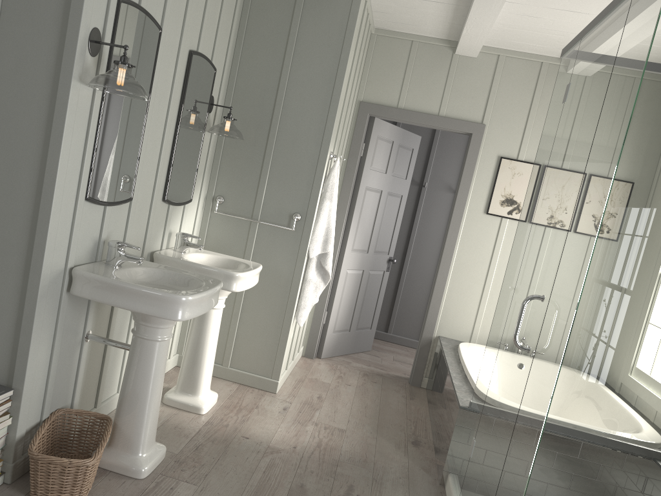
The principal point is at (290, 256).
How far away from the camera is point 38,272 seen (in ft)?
7.29

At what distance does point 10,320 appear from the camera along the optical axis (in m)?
2.28

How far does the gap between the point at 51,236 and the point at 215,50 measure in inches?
68.1

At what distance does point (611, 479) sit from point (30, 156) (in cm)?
233

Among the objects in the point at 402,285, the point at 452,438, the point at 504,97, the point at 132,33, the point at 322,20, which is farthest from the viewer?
the point at 402,285

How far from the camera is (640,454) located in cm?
179

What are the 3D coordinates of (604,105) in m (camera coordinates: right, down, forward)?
(1.09, -0.53, 1.98)

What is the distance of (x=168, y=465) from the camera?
8.95ft

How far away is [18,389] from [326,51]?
8.76 feet

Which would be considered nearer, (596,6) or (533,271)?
(533,271)

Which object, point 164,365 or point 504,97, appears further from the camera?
point 504,97

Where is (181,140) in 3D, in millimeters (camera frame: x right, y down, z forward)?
(-615, -658, 3227)

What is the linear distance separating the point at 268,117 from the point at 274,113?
5cm

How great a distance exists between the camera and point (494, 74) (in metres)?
4.45

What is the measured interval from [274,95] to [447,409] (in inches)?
89.3

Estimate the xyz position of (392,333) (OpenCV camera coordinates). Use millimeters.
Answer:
(1084, 818, 6093)

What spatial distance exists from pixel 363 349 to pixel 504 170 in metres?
2.09

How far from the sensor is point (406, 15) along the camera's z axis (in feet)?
13.5

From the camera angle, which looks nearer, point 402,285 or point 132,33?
point 132,33

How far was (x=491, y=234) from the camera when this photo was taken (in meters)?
4.56

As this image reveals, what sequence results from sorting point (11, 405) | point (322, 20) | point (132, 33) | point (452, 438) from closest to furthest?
point (11, 405) < point (132, 33) < point (452, 438) < point (322, 20)

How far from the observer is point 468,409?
3056 millimetres

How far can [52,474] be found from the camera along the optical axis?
222cm
